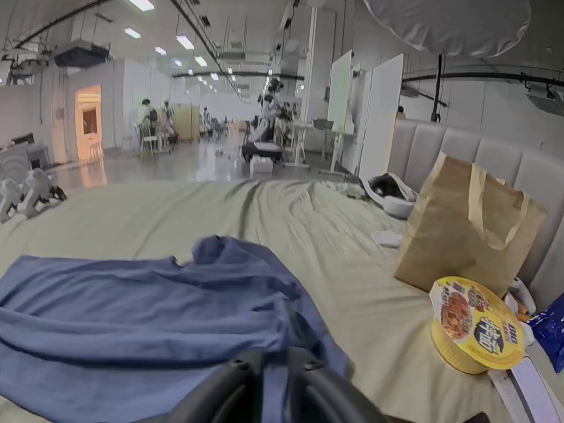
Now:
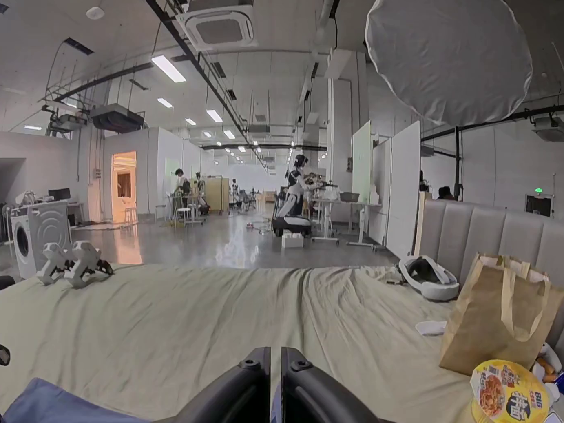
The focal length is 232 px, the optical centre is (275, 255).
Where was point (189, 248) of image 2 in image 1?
[156, 176]
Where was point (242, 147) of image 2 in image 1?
[214, 74]
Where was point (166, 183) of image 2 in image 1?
[133, 114]
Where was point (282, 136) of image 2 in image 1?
[258, 64]
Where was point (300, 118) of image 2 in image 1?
[278, 47]
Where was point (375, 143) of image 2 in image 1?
[355, 74]
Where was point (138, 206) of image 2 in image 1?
[104, 140]
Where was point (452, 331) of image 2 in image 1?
[410, 234]
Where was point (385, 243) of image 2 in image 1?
[357, 173]
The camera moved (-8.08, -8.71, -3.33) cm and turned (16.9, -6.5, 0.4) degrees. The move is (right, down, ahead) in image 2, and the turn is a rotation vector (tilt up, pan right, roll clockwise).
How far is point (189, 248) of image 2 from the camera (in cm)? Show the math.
Match in image 1: (156, 176)
Lens distortion: too large to triangulate
Depth ~ 365.3 cm
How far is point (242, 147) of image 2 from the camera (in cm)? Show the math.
Match in image 1: (214, 74)
Lens distortion: too large to triangulate
Depth ~ 684.6 cm
